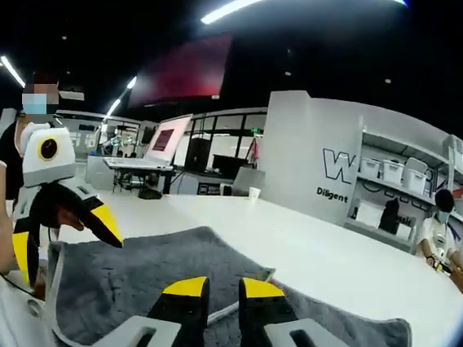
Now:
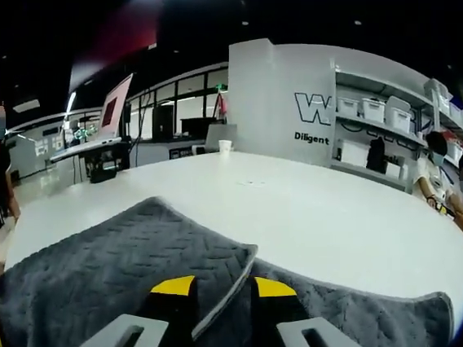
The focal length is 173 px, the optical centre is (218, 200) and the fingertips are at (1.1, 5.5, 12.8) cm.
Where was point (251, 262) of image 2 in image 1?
[268, 279]
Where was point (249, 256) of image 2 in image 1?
[268, 276]
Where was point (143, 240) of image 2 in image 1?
[201, 254]
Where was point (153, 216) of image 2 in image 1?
[206, 240]
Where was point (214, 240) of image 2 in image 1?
[249, 263]
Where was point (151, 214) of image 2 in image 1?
[204, 238]
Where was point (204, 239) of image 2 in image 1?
[242, 261]
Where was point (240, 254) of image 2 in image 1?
[264, 274]
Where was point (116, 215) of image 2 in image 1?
[176, 232]
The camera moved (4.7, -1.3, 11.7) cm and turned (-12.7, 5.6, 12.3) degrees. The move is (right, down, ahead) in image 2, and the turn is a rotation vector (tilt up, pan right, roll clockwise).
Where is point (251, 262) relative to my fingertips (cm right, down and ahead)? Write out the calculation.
Match in image 1: (268, 279)
Lens distortion: too large to triangulate
Depth by eye ~ 15.0 cm
Right of the camera ~ 3.0 cm
Down from the camera ~ 5.7 cm
Offset = (right, down, depth) - fingertips = (3.0, 5.7, 15.0) - (1.1, 5.5, 12.8) = (1.9, 0.2, 2.2) cm
Between the fingers? no
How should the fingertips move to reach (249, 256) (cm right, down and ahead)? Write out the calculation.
Match in image 1: (268, 276)
Lens distortion: too large to triangulate
Depth by eye ~ 16.3 cm
Right of the camera ~ 3.0 cm
Down from the camera ~ 5.6 cm
Offset = (right, down, depth) - fingertips = (3.0, 5.6, 16.3) - (1.1, 5.5, 12.8) = (1.9, 0.1, 3.5) cm
Between the fingers? no
